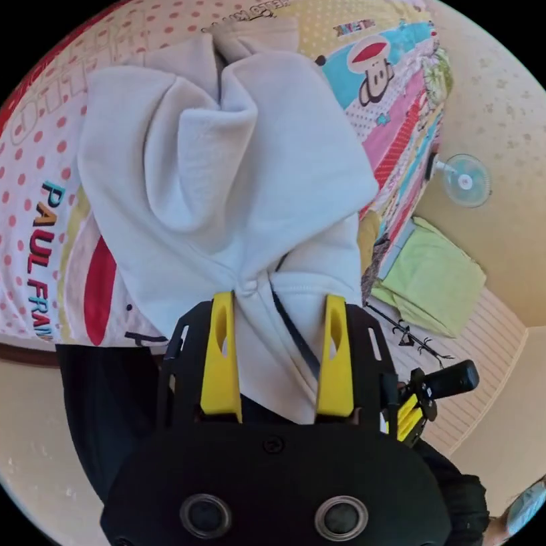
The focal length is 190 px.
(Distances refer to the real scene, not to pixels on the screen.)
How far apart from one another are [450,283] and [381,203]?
1875mm

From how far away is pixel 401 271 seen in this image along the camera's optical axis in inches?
71.63

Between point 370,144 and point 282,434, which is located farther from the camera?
point 370,144

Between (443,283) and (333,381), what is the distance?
241.1cm

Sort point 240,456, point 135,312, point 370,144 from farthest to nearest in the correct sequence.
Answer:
point 370,144
point 135,312
point 240,456

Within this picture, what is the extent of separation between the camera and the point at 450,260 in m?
1.563

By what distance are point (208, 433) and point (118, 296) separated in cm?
20.1

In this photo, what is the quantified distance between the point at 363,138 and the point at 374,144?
0.219 ft

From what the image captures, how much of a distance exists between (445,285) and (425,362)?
0.984 meters

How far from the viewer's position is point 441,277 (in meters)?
1.594

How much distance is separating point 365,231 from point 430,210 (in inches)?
72.25

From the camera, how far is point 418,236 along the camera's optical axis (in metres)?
1.783

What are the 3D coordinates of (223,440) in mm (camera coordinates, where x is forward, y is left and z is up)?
(40, 16, -49)

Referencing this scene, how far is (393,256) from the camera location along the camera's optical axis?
188.0 cm

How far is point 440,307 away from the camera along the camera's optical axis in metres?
1.559

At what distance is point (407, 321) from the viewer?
1857 millimetres

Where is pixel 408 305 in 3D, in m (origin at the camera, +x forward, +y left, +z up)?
(1.787, -1.552, -0.323)

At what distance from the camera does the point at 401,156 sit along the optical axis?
534 mm

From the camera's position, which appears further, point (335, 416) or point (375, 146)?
point (375, 146)

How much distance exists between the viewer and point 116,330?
182 millimetres

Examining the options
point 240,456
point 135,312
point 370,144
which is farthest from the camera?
point 370,144

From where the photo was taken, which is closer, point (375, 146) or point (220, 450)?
point (220, 450)

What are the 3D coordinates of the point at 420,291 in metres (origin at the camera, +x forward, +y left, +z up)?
(1.690, -1.638, -0.157)
